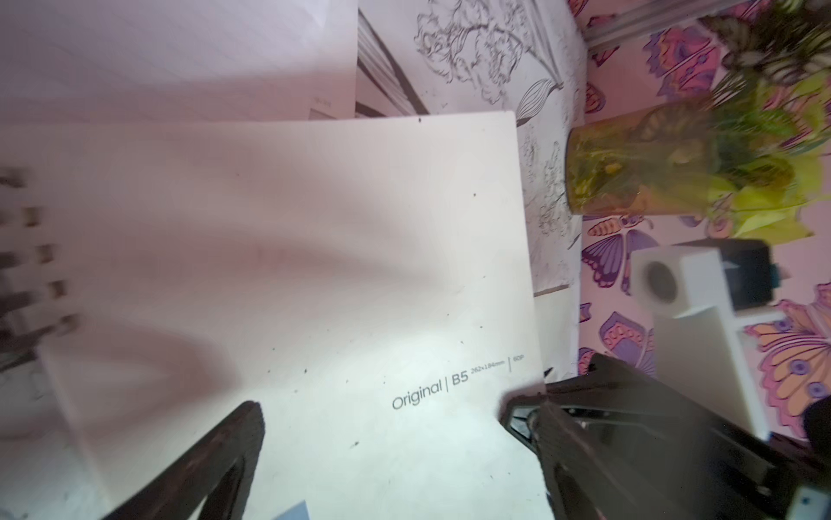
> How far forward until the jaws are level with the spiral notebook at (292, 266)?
Around 0.039 m to go.
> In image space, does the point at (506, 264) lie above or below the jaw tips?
In the picture, the point at (506, 264) is above the jaw tips.
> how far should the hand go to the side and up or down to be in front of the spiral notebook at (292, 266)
Approximately 0.043 m left and 0.032 m up.
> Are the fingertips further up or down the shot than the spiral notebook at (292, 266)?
The fingertips are further down in the shot.
